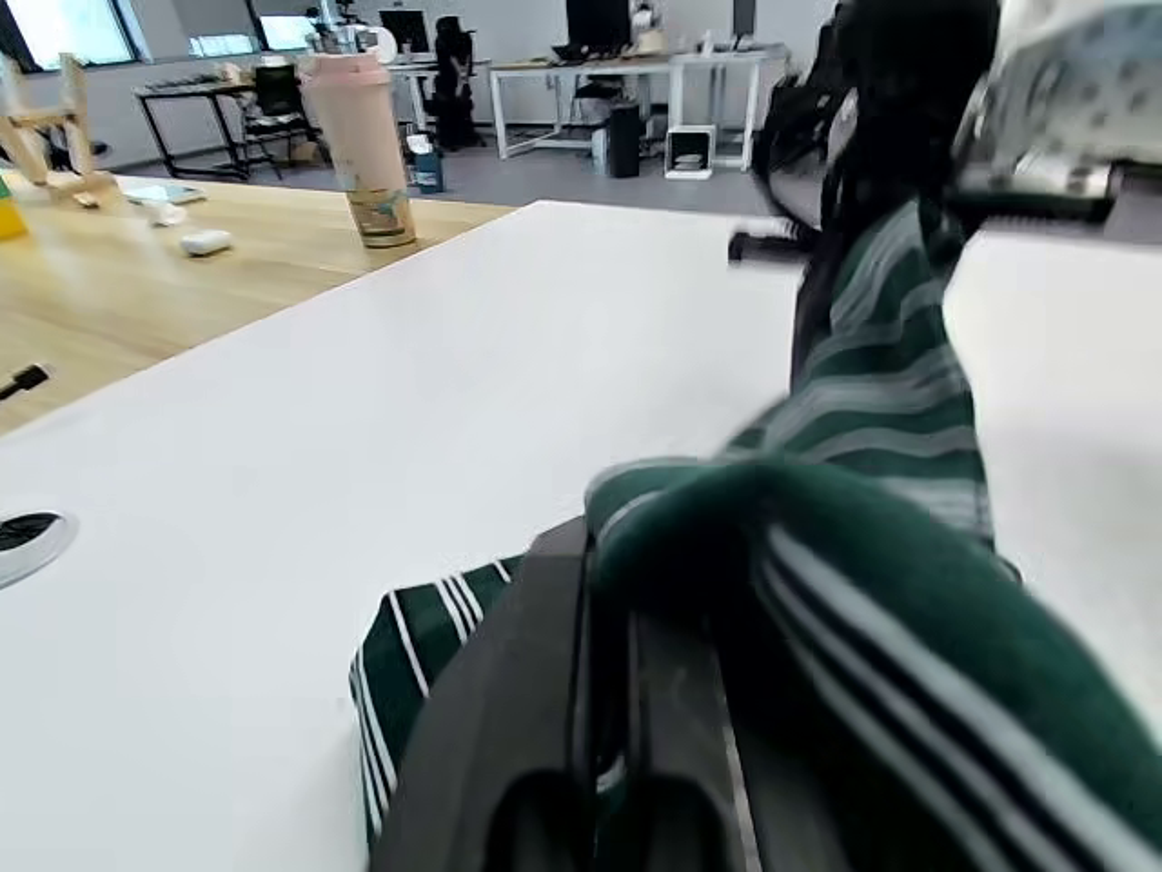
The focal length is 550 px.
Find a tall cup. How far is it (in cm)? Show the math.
Pixel: (358, 126)
Endpoints: (332, 155), (400, 143)
Span in pixels = √((400 − 332)² + (155 − 143)²) = 69 px
True span ≈ 7.1 cm
Distance = focal length × true span / span in pixels = 550 × 7.1 / 69 = 56.6 cm
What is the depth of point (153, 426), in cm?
33.1
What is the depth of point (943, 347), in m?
0.167
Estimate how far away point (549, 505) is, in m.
0.273
